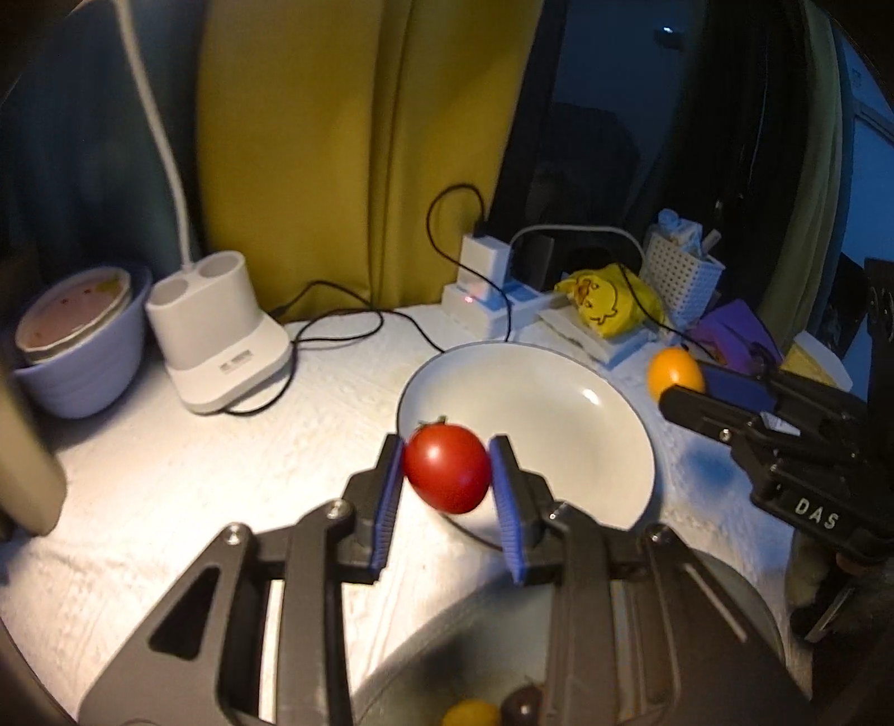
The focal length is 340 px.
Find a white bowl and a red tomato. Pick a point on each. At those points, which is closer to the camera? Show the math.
White bowl: pixel (559, 402), depth ~ 26.1 cm
Red tomato: pixel (447, 468), depth ~ 10.2 cm
Depths: 10.2 < 26.1
Closer to the camera: red tomato
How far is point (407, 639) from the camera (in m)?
0.12
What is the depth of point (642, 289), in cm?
34.7
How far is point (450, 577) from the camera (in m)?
0.15
